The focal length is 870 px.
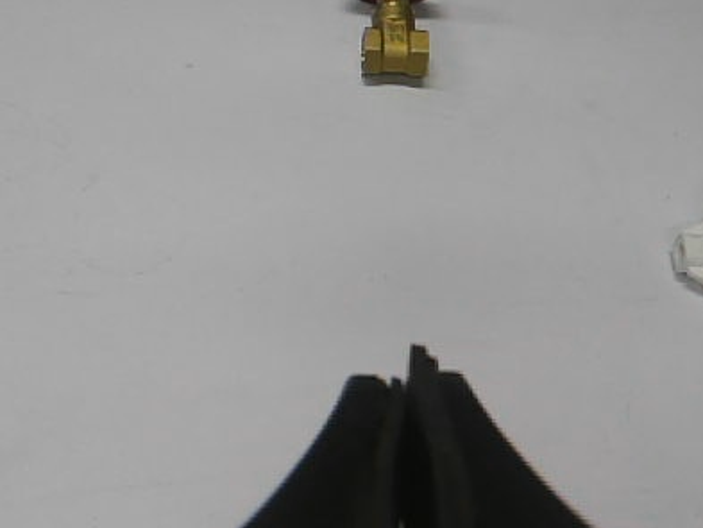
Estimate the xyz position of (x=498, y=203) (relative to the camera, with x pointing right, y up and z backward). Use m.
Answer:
(0.070, 0.029, -0.417)

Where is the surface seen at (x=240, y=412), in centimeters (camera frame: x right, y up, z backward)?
(-4.3, -5.7, -34.6)

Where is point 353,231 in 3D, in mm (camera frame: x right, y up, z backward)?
(1, 15, -402)

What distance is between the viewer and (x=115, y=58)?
0.462 meters

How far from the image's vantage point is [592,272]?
0.394m

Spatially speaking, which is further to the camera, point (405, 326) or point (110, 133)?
point (110, 133)

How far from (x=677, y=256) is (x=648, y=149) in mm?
74

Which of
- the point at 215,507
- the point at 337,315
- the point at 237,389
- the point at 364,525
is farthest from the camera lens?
the point at 337,315

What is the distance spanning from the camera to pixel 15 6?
481mm

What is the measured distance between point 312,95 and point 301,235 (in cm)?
9.3

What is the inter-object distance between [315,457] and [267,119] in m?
0.357

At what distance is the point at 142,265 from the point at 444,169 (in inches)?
5.91

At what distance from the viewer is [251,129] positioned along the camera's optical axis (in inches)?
17.20

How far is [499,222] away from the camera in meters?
0.409

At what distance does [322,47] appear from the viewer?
477 mm

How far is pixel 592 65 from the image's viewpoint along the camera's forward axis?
481 mm

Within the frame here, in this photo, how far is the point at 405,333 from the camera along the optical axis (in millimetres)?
371

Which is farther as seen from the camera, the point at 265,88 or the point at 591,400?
the point at 265,88

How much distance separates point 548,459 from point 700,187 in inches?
6.89

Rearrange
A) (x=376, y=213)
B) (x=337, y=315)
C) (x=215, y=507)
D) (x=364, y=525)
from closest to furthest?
(x=364, y=525), (x=215, y=507), (x=337, y=315), (x=376, y=213)

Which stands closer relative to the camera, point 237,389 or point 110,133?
point 237,389

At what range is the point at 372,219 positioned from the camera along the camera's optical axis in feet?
1.334

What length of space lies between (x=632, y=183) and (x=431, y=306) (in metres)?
0.130
